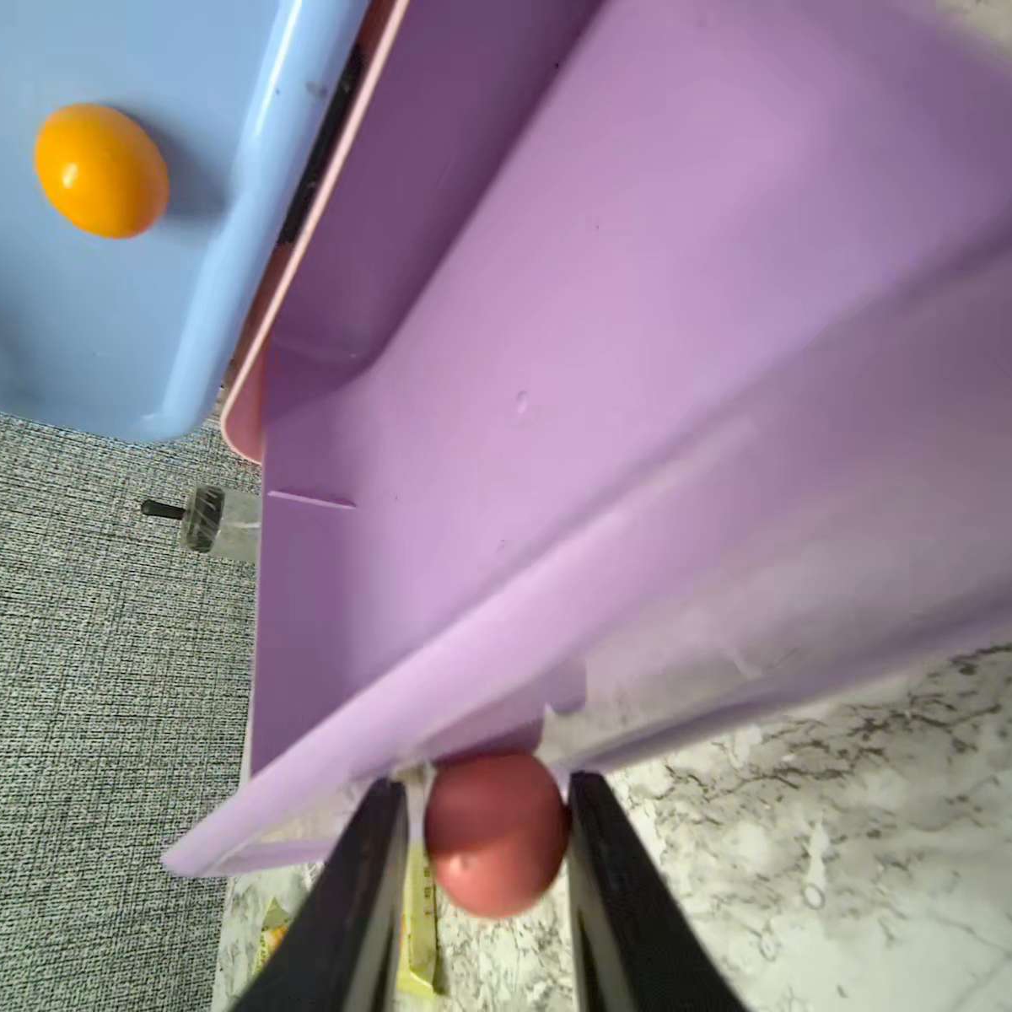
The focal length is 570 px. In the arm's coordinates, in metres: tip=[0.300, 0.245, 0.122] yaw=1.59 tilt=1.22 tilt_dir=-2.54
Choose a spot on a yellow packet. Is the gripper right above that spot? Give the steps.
Yellow packet: pixel (417, 954)
Where the gripper would land: (841, 804)
Gap right in the picture ≈ -0.202 m
Gap up in the picture ≈ -0.066 m
Picture right, in the arm's axes = (cos(yaw), sin(yaw)) = (cos(1.59), sin(1.59)) = (-0.019, 1.000)
Picture up, in the arm's axes = (-sin(yaw), cos(yaw)) = (-1.000, -0.019)
Move = gap right × picture right + gap up × picture up = -0.202 × (-0.019, 1.000) + (-0.066) × (-1.000, -0.019) = (0.070, -0.201) m
New position = tip + move = (0.300, 0.245) + (0.070, -0.201) = (0.370, 0.044) m
Length of the move = √(0.070² + (-0.201)²) = 0.213 m
Lined up (within 0.02 m)? 0.213 ≥ 0.02, so no
